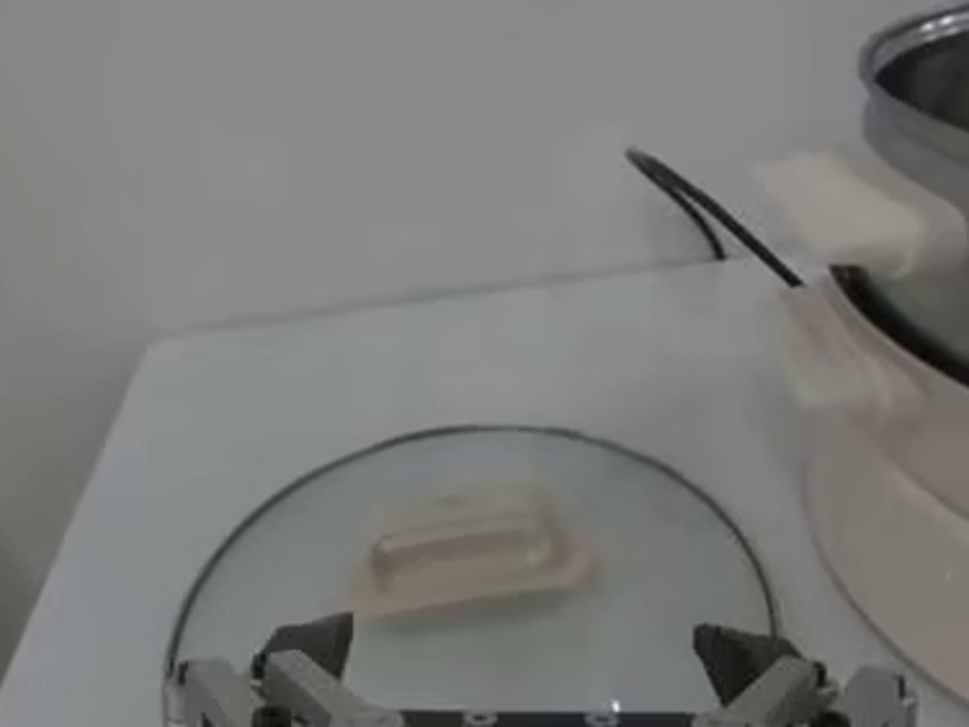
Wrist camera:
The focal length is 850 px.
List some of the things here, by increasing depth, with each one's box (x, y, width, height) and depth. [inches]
- glass pot lid: [168, 425, 610, 287]; 14.5 in
- black power cord: [626, 147, 178, 142]; 20.7 in

